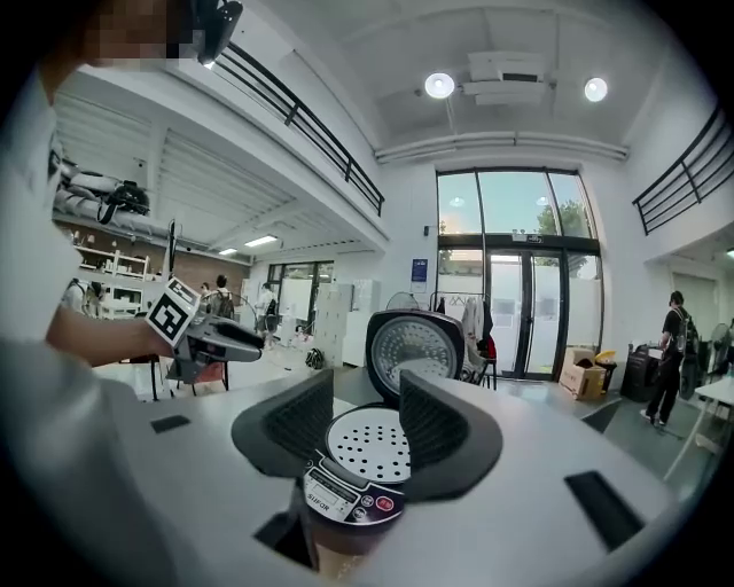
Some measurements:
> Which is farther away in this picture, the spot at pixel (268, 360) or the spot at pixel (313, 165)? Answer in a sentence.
In this photo, of the spot at pixel (268, 360) and the spot at pixel (313, 165), the more distant one is the spot at pixel (268, 360).
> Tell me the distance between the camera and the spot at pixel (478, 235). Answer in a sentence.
Along the camera's viewing axis, the spot at pixel (478, 235) is 2.99 m out.
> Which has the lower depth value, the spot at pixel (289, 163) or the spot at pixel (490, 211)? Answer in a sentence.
Between the spot at pixel (490, 211) and the spot at pixel (289, 163), the nearer to the camera turns out to be the spot at pixel (289, 163).
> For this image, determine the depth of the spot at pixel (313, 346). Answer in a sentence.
By my estimate, the spot at pixel (313, 346) is 3.79 m from the camera.
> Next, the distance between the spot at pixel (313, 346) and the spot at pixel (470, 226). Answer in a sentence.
The estimated distance from the spot at pixel (470, 226) to the spot at pixel (313, 346) is 4.28 m.
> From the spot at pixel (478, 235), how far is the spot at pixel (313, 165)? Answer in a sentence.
The 3D distance between the spot at pixel (478, 235) and the spot at pixel (313, 165) comes to 3.10 m.
